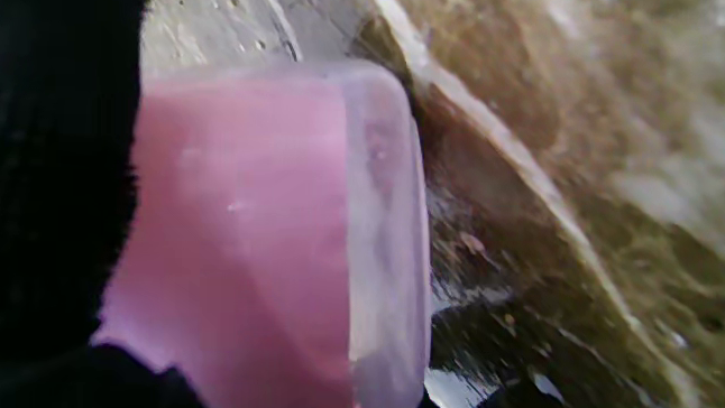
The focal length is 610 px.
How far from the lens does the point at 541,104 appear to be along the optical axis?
0.082 meters

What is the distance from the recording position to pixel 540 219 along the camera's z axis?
0.096m

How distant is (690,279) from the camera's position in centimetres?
7.8

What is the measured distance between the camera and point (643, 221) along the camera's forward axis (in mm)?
79

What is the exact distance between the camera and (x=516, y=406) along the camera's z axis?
5.58 inches

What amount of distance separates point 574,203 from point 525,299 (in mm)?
30

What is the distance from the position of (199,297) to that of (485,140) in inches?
1.90

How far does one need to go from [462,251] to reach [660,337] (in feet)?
0.133

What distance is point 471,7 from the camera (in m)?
0.082

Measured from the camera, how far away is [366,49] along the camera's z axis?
0.364 ft

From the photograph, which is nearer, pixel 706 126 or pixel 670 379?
pixel 706 126

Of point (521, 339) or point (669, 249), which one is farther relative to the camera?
point (521, 339)

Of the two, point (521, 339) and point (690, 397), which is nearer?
point (690, 397)

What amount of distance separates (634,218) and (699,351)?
0.019m

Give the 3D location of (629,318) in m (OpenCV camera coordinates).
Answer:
(0.036, 0.015, 0.092)

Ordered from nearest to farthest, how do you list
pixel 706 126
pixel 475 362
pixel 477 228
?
pixel 706 126, pixel 477 228, pixel 475 362

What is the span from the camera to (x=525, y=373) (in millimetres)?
129

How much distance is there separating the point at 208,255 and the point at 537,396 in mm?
79

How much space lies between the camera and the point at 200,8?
185 mm

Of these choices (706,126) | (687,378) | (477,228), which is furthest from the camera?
(477,228)

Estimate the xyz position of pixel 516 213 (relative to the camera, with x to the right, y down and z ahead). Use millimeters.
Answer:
(23, 1, 101)

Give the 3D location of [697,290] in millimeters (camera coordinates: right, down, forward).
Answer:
(38, 10, 78)

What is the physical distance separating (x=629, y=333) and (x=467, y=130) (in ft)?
0.119
